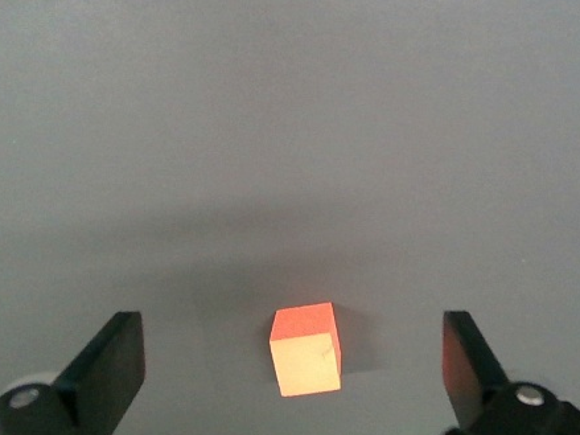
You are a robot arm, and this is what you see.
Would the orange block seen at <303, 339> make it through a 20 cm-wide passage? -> yes
